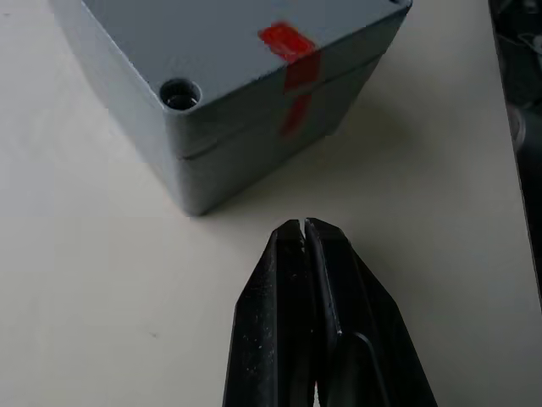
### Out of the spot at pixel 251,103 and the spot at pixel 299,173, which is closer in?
The spot at pixel 251,103.

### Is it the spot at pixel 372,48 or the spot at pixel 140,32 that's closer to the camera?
The spot at pixel 140,32.

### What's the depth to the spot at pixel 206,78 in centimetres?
Approx. 6.9 cm.

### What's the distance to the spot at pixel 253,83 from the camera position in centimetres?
Approx. 7.2 cm.

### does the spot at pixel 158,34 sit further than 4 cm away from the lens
Yes.

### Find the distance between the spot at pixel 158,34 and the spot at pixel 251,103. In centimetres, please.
Approx. 2.5 cm.

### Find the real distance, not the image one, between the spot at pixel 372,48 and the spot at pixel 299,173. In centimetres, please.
Approx. 5.3 cm.

